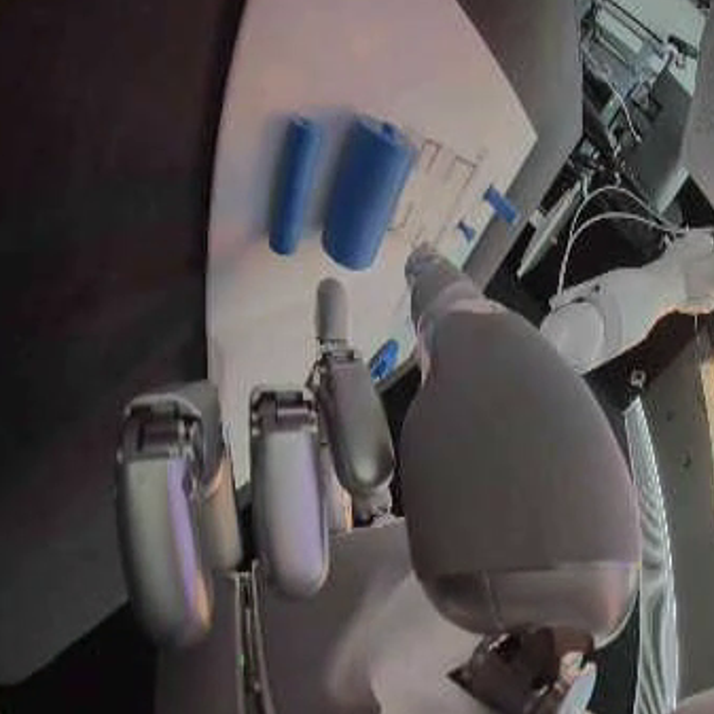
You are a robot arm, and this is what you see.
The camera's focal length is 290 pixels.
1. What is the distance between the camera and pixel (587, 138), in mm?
494 mm, roughly.
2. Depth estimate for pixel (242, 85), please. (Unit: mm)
It's about 79 mm away.
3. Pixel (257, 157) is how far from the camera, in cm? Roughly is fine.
It's 10 cm away.
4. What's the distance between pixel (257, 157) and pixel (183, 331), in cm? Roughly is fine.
The distance is about 8 cm.
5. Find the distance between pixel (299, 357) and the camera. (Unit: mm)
Somewhere near 231 mm.
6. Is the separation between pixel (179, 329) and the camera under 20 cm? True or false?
true
